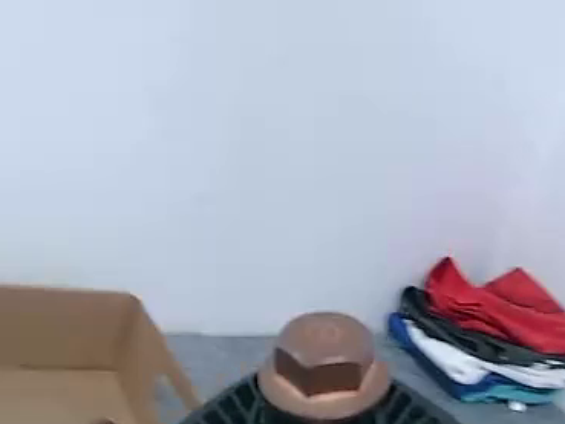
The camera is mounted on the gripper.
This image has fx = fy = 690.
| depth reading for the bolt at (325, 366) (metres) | 0.102 |
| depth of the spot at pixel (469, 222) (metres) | 0.802 |
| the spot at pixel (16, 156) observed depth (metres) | 0.513 |
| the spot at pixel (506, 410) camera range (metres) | 0.704 |
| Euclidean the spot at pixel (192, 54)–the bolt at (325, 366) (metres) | 0.475 |
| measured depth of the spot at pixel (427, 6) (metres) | 0.645 |
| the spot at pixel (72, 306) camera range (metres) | 0.514 |
